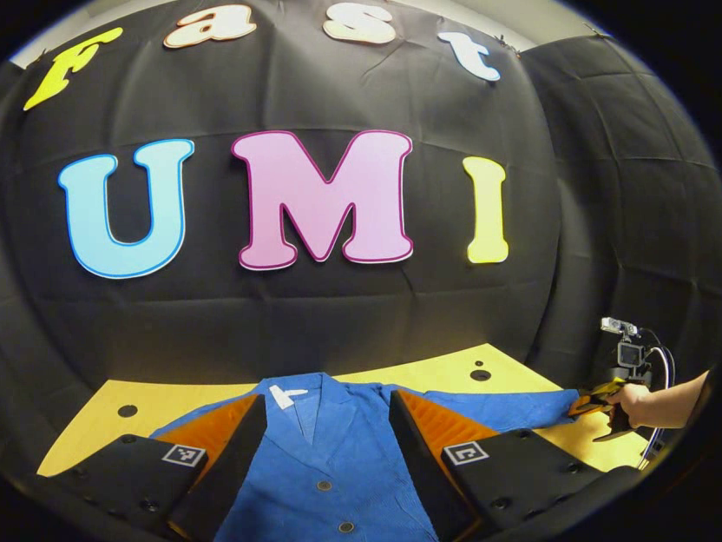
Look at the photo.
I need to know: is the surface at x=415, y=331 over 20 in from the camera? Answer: yes
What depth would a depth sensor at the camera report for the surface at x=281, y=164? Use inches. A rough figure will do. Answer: approximately 18 in
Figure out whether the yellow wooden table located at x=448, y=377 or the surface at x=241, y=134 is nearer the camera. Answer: the surface at x=241, y=134
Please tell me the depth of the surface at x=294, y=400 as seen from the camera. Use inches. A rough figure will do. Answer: approximately 19 in
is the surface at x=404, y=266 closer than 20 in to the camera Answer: no
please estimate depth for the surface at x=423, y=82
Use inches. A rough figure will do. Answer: approximately 20 in
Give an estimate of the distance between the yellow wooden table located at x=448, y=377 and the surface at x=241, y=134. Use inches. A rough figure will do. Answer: approximately 30 in
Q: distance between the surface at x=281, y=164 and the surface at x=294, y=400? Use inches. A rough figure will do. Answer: approximately 20 in
